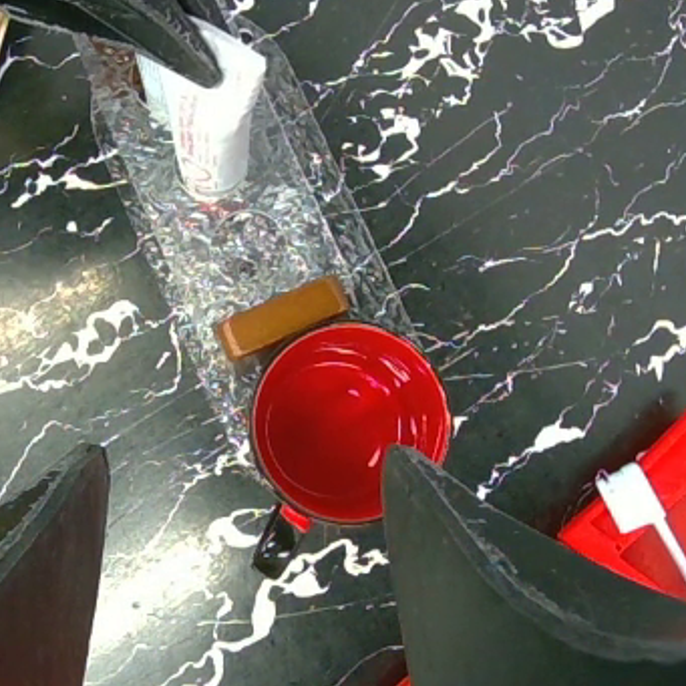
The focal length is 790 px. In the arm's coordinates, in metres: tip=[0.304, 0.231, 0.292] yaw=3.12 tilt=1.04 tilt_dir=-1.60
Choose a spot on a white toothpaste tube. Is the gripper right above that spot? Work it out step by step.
White toothpaste tube: at (212, 115)
Where the gripper would land: (250, 487)
Gap right in the image ~ -0.014 m
Gap up in the image ~ 0.135 m
Image right, in the arm's axes = (cos(yaw), sin(yaw)) = (cos(3.12), sin(3.12)) = (-1.000, 0.022)
Image up, in the arm's axes = (-sin(yaw), cos(yaw)) = (-0.022, -1.000)
Move = gap right * image right + gap up * image up = -0.014 * (-1.000, 0.022) + 0.135 * (-0.022, -1.000) = (0.011, -0.135) m
Target = tip + move = (0.304, 0.231) + (0.011, -0.135) = (0.315, 0.096) m
Length of the move = sqrt(0.011**2 + (-0.135)**2) = 0.135 m
Lined up (within 0.02 m)? 0.135 >= 0.02, so no
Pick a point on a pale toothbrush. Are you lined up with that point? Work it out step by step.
Pale toothbrush: at (632, 501)
Where the gripper would land: (250, 487)
Gap right in the image ~ 0.180 m
Gap up in the image ~ -0.008 m
Image right, in the arm's axes = (cos(yaw), sin(yaw)) = (cos(3.12), sin(3.12)) = (-1.000, 0.022)
Image up, in the arm's axes = (-sin(yaw), cos(yaw)) = (-0.022, -1.000)
Move = gap right * image right + gap up * image up = 0.180 * (-1.000, 0.022) + (-0.008) * (-0.022, -1.000) = (-0.180, 0.012) m
Target = tip + move = (0.304, 0.231) + (-0.180, 0.012) = (0.124, 0.243) m
Length of the move = sqrt((-0.180)**2 + 0.012**2) = 0.180 m
Lined up (within 0.02 m)? 0.180 >= 0.02, so no
